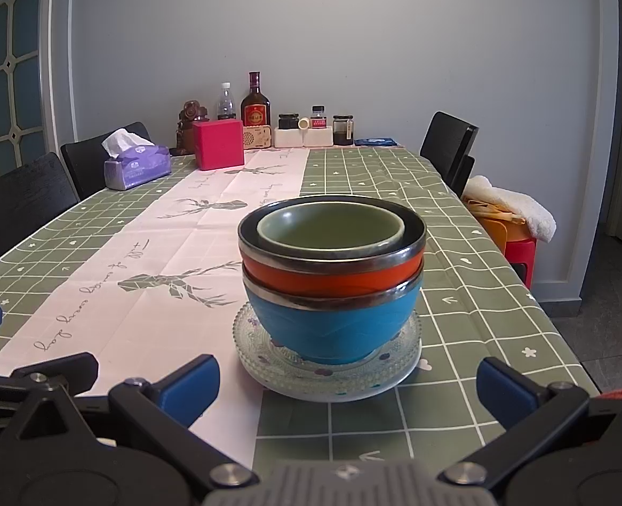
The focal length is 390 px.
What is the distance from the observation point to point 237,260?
0.499 meters

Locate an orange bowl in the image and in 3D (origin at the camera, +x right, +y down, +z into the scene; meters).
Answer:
[329, 278], at (0.011, 0.015, 0.227)

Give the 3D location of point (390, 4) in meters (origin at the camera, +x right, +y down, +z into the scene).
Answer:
(0.245, -0.839, 1.140)

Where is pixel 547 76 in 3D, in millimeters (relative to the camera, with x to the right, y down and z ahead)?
(855, -667, 1188)

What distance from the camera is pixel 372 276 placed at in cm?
22.7

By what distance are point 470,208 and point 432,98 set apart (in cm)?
43.4

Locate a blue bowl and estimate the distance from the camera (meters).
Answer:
(332, 326), 0.239 meters

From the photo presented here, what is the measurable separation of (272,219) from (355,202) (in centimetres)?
6.7

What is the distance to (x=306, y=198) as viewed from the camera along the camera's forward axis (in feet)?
1.050

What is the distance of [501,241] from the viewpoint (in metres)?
1.080

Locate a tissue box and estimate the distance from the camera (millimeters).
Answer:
[137,166], 888 millimeters

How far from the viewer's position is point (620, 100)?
205.2cm

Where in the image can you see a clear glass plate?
(327,374)

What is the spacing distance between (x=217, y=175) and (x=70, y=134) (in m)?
0.916

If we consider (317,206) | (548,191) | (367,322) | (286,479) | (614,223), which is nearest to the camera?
(286,479)

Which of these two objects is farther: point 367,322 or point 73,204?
point 73,204

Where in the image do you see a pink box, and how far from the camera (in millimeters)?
[218, 143], 989 millimeters

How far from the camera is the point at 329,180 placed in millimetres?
855

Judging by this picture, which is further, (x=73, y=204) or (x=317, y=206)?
(x=73, y=204)

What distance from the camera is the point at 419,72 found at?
48.48 inches

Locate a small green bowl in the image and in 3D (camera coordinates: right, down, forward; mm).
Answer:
(331, 230), at (15, -17, 307)

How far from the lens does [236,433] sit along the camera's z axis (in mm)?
246

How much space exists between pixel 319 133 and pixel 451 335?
3.360ft
